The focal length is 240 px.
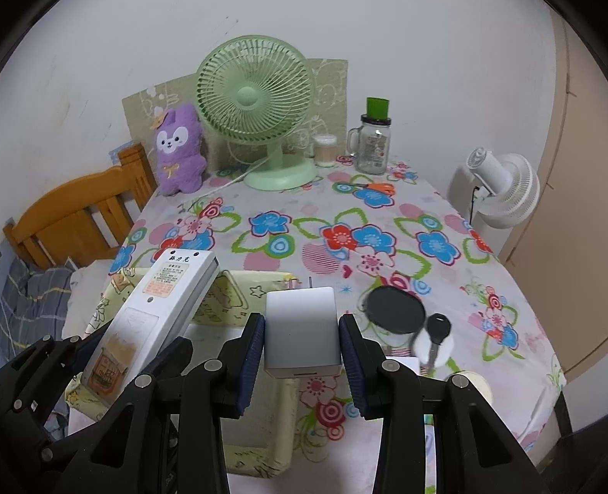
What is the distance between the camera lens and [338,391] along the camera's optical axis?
201 millimetres

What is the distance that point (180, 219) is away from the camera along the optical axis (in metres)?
0.432

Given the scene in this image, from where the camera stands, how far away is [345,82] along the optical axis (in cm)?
50.2

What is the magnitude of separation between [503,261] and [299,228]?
1.351 meters

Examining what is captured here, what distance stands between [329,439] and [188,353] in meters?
0.158

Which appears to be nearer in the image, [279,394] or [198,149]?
[279,394]

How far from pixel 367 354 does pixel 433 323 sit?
19.0 cm

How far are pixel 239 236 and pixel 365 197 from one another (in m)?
0.254

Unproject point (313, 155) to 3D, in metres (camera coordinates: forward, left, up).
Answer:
(0.623, -0.025, 0.252)

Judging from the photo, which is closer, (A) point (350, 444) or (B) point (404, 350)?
(A) point (350, 444)

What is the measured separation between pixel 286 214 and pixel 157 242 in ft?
0.823

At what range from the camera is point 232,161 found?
0.599 m

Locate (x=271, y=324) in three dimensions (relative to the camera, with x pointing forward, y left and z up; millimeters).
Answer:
(116, 17, -39)

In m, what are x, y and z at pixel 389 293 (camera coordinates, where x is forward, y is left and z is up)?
(0.266, -0.102, -0.054)

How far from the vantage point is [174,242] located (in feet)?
1.249

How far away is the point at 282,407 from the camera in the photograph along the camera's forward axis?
11.8 cm

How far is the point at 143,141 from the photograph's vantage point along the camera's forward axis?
493mm

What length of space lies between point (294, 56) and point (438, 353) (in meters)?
0.450

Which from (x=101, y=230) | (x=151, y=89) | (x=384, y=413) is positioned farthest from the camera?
(x=101, y=230)

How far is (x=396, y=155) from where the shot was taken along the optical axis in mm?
659

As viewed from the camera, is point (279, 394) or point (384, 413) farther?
point (279, 394)

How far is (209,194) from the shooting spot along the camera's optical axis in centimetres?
49.9

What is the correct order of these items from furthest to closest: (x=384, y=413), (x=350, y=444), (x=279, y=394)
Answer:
(x=350, y=444) → (x=279, y=394) → (x=384, y=413)
